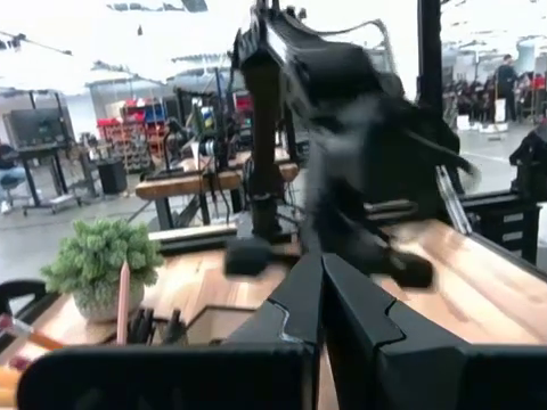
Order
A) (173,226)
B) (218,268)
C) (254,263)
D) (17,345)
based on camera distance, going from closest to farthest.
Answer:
(254,263) < (17,345) < (218,268) < (173,226)

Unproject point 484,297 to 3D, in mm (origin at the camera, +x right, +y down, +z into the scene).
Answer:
(275, 121, 462)

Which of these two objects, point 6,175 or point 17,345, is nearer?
point 17,345

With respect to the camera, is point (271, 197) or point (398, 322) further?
point (271, 197)

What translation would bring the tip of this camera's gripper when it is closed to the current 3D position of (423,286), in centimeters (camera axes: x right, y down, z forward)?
(11.4, 5.0, 20.2)

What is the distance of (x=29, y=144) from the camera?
15.447ft

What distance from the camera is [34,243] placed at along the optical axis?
396.4 cm

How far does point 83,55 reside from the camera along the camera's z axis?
4.531 m

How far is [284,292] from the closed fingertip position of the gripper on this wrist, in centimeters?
3.3

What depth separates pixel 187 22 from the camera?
14.667ft

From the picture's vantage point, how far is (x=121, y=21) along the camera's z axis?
4435 millimetres

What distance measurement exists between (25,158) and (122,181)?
4.017 feet

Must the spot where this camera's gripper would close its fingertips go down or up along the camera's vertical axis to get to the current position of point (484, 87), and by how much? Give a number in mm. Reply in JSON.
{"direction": "up", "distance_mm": 1403}

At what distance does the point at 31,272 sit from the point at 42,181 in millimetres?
2262

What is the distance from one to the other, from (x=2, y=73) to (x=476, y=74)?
220.53 inches

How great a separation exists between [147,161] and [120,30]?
157.4cm

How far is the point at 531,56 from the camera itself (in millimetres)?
4025

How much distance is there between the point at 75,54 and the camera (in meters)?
4.524

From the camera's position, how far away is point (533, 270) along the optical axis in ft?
1.669

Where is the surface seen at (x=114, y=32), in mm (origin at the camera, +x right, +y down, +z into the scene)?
(-1878, -2048, 4470)

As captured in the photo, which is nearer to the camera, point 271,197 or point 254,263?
point 254,263

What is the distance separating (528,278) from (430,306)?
0.524ft

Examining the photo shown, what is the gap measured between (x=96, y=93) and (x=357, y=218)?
200.69 inches

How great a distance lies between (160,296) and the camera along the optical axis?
23.46 inches

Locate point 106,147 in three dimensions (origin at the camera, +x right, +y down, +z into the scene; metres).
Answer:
(-2.140, -0.740, 4.859)

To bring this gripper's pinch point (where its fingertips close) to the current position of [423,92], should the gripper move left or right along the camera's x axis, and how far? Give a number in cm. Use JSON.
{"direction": "right", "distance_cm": 29.1}

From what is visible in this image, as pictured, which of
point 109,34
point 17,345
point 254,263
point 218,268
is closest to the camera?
point 254,263
